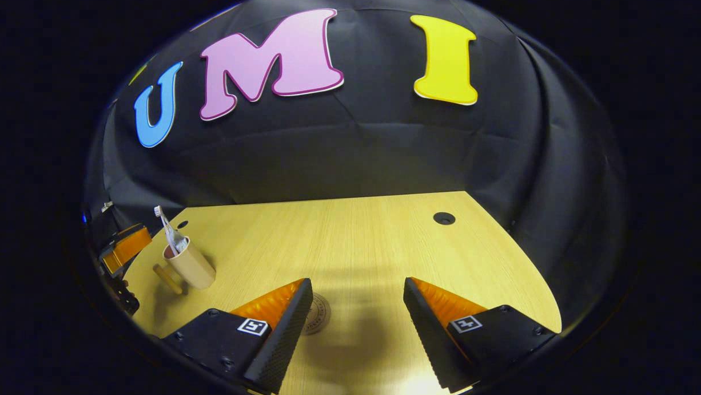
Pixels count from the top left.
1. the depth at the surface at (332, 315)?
Estimated at 21.4 centimeters.
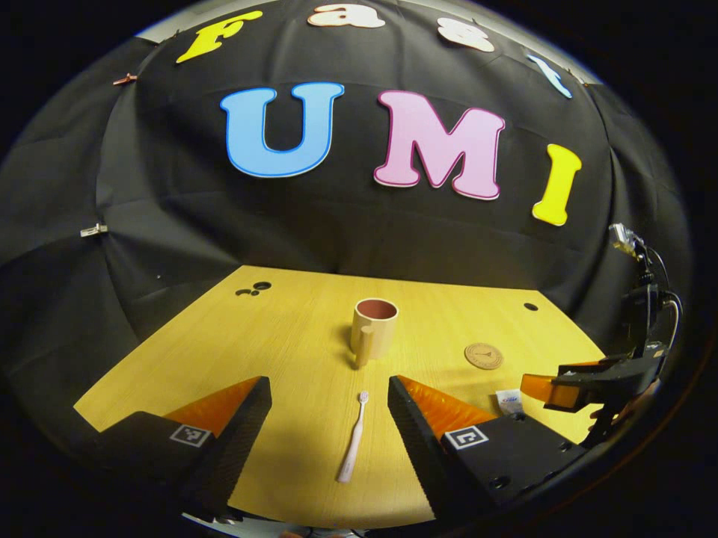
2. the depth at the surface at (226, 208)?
Estimated at 59.2 centimeters.
